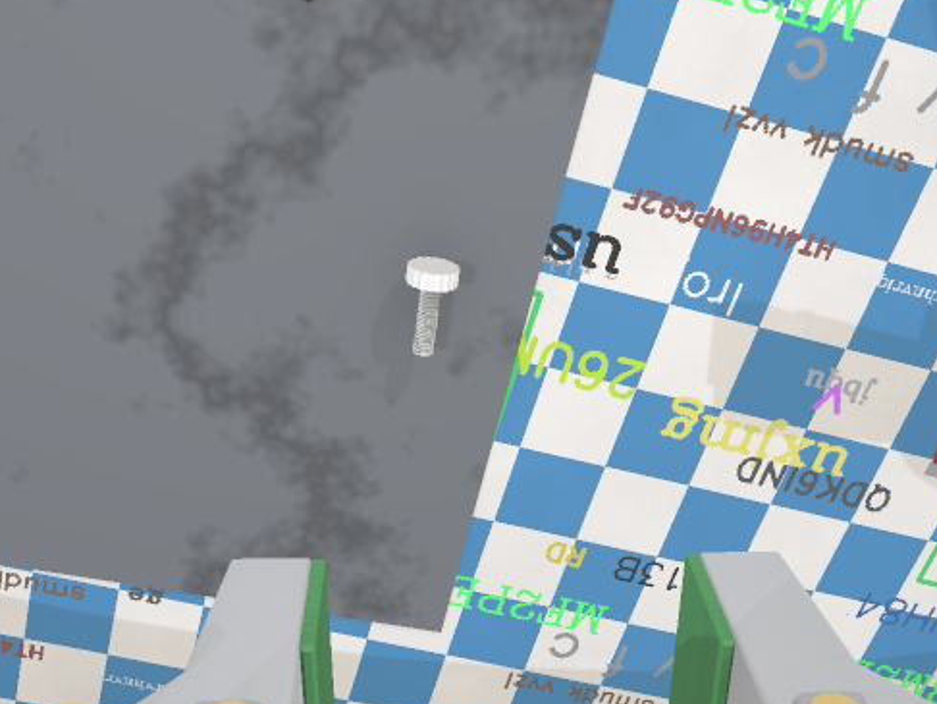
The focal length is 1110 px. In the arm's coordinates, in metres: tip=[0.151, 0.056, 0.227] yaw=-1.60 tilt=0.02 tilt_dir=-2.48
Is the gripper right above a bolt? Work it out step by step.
Bolt: at (428, 301)
Spot straight below the gripper: (442, 203)
Gap right in the image ≈ -0.004 m
Gap up in the image ≈ -0.025 m
Image right, in the arm's axes = (cos(yaw), sin(yaw)) = (cos(-1.60), sin(-1.60)) = (-0.029, -1.000)
Image up, in the arm's axes = (-sin(yaw), cos(yaw)) = (1.000, -0.029)
Move = gap right · image right + gap up · image up = -0.004 · (-0.029, -1.000) + (-0.025) · (1.000, -0.029) = (-0.025, 0.005) m
Goal = tip + move = (0.151, 0.056) + (-0.025, 0.005) = (0.126, 0.061) m
Distance to move = √((-0.025)² + 0.005²) = 0.025 m
Lined up (within 0.02 m)? 0.025 ≥ 0.02, so no
